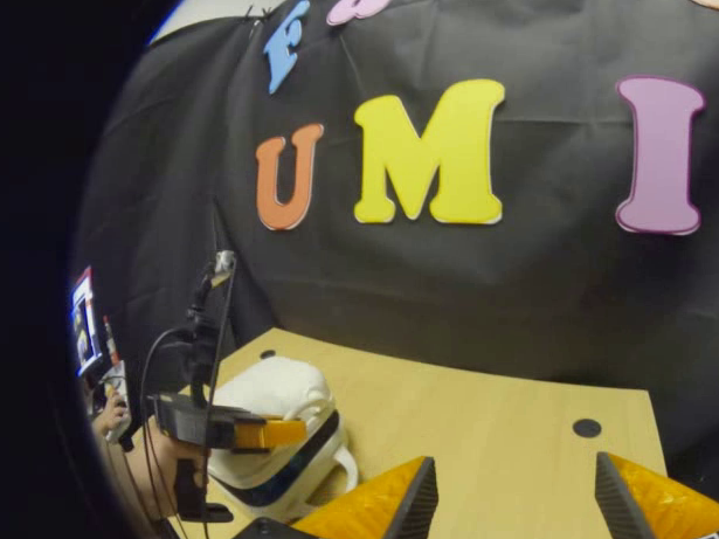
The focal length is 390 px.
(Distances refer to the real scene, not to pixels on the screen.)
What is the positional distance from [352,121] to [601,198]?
590 mm

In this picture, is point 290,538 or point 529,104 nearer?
point 290,538

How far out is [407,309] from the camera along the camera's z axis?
0.840 meters

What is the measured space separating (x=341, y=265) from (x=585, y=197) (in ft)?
1.880

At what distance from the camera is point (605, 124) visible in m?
0.523

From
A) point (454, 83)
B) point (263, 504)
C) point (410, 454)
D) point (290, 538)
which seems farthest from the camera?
point (454, 83)

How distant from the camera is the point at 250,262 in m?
1.221

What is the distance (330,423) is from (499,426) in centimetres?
31.2

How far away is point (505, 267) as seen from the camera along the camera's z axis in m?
0.670

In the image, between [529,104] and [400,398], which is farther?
[400,398]

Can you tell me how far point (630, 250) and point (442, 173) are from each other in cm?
38.7

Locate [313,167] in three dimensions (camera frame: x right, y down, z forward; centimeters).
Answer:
(-13.3, -29.3, 96.1)

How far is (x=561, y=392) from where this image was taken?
66.3cm

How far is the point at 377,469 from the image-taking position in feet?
1.786

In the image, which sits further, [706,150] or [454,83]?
[454,83]

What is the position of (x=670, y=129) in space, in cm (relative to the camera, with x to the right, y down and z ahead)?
(48.4, -31.1, 46.1)

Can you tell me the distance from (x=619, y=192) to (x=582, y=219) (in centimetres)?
8.6

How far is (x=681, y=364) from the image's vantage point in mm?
539

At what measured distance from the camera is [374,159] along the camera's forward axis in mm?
813

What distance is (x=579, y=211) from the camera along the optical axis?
22.52 inches

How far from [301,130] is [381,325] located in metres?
0.626

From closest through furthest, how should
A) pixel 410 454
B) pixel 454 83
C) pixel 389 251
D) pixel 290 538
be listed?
pixel 290 538
pixel 410 454
pixel 454 83
pixel 389 251

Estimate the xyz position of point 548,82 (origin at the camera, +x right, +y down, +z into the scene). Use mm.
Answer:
(296, -408, 570)
